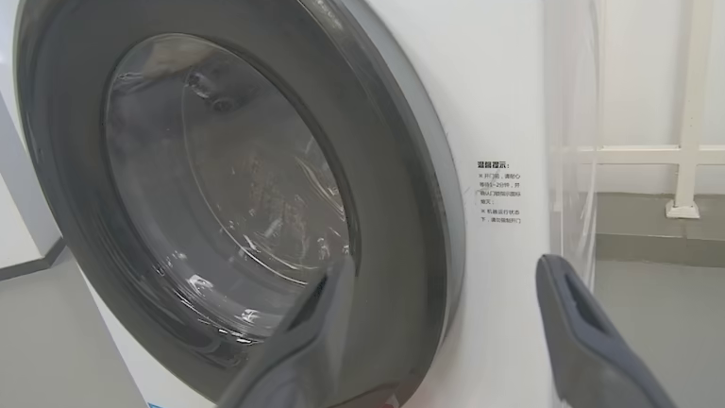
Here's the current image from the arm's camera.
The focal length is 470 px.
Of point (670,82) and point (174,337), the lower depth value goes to point (174,337).
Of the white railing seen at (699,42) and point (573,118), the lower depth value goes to point (573,118).
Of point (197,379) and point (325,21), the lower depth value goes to point (325,21).
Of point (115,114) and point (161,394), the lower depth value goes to point (115,114).
